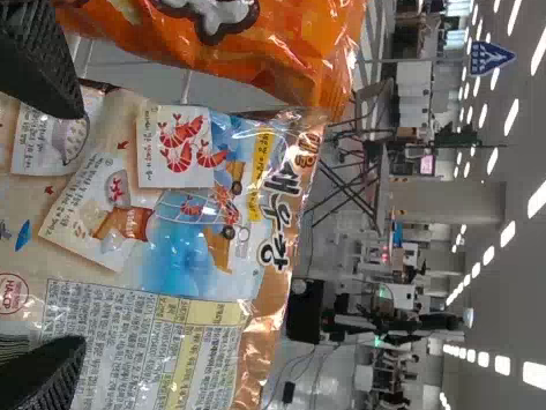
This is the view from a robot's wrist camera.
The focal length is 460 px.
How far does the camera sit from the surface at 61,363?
approximately 130mm
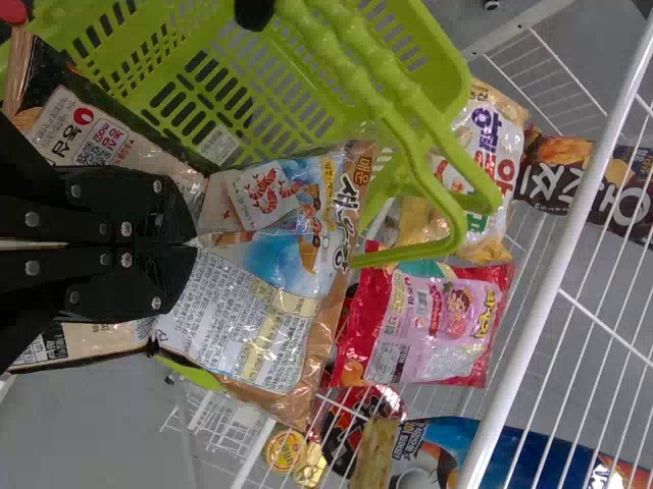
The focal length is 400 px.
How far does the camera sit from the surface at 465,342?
approximately 522mm
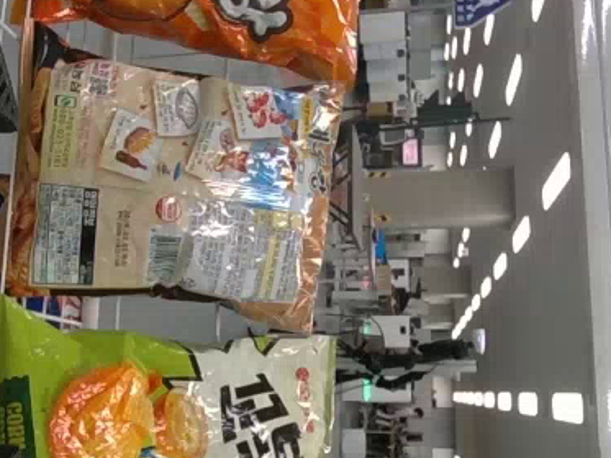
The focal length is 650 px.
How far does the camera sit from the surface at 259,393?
approximately 403mm
